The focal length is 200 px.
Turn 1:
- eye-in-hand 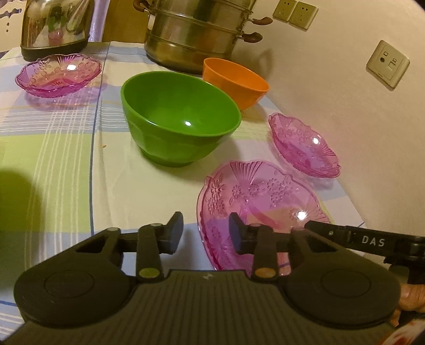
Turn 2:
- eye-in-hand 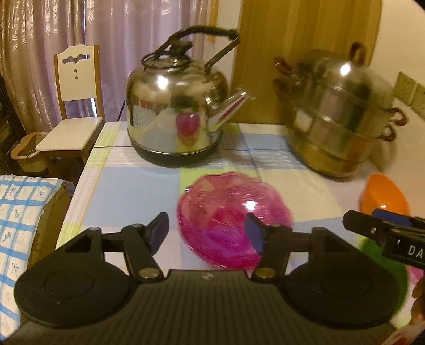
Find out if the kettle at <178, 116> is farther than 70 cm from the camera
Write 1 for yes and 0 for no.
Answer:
0
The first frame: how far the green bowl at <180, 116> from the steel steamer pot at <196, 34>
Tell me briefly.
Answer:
27.2 cm or so.
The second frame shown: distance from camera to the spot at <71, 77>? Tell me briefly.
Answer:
104.9 cm.
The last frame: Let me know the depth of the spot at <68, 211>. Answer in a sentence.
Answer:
It's roughly 30.6 cm from the lens.
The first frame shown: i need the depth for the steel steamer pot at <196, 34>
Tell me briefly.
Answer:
40.6 cm, roughly.
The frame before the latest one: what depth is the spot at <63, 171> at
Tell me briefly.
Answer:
19.1 cm from the camera.
